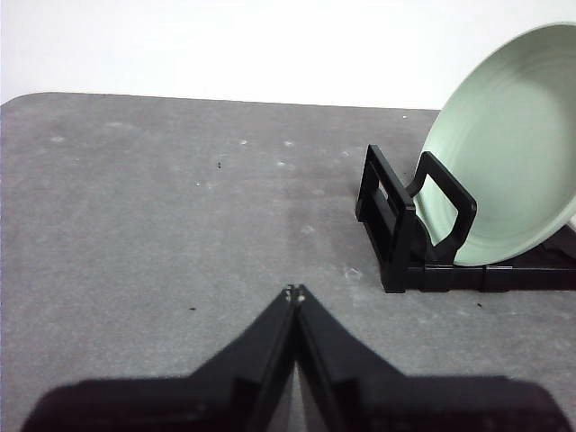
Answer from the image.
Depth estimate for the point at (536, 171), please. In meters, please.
0.316 meters
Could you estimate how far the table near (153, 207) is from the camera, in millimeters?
406 millimeters
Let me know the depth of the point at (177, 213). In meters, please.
0.400 meters
